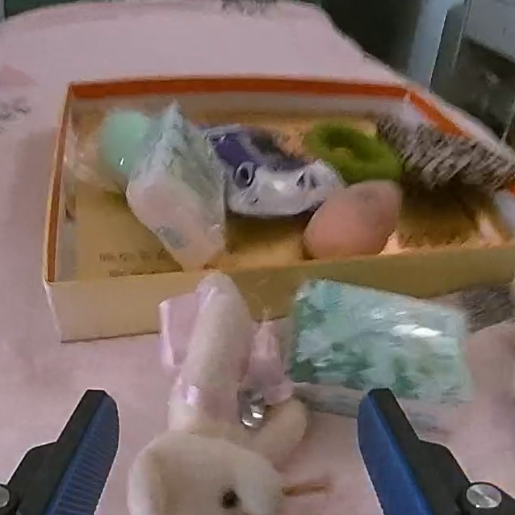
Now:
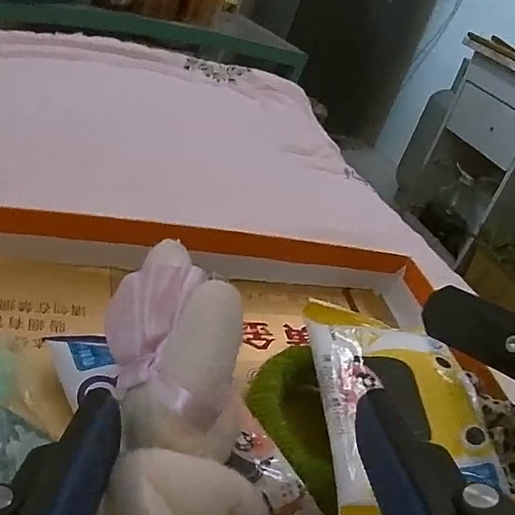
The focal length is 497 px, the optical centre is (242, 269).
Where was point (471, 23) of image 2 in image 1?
out of view
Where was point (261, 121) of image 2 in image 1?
[290, 35]
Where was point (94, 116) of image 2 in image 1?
[163, 46]
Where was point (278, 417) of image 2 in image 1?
[325, 150]
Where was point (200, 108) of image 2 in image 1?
[241, 32]
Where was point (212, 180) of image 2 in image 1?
[262, 70]
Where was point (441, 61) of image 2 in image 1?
out of view
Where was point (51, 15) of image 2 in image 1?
out of view
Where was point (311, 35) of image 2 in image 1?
out of view
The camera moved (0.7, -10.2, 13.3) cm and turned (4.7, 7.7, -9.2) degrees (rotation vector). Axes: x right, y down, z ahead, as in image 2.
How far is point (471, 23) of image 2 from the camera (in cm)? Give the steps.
Match in image 1: out of view, so can't triangulate
Depth by eye ≈ 189.9 cm
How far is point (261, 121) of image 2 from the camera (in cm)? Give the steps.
Match in image 1: (290, 35)
Lens distortion: too large to triangulate
Depth by eye ≈ 54.9 cm
